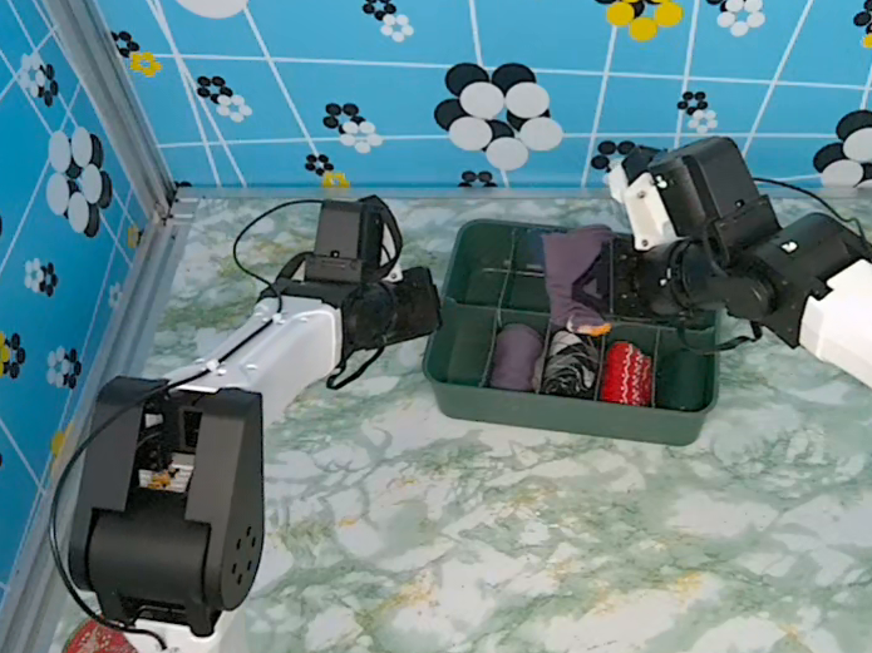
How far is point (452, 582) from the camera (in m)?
0.901
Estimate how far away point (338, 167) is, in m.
1.240
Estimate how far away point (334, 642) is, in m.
0.867
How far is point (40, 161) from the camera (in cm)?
101.8
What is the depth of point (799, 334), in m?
0.604
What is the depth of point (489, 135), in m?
1.208
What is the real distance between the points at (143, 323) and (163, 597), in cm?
67.3
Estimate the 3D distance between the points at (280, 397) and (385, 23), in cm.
58.5
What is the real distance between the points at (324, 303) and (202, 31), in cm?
52.8
